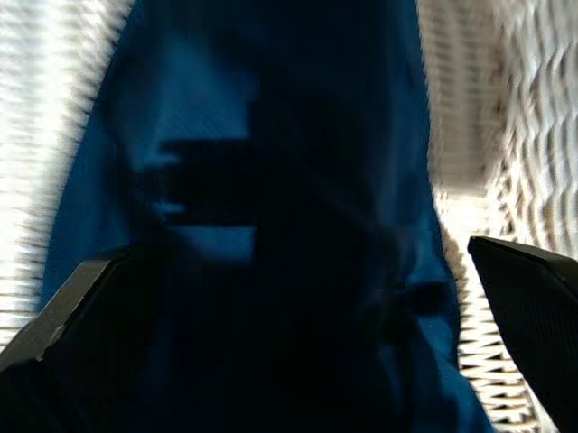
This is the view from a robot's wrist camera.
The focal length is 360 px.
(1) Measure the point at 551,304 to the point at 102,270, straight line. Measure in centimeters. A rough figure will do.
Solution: 9
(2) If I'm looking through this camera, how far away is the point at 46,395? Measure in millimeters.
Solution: 57
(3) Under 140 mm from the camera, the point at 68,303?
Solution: Yes
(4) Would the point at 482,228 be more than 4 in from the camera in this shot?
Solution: Yes
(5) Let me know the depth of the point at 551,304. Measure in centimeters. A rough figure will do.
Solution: 7
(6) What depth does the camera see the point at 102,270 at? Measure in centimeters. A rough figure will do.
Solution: 8
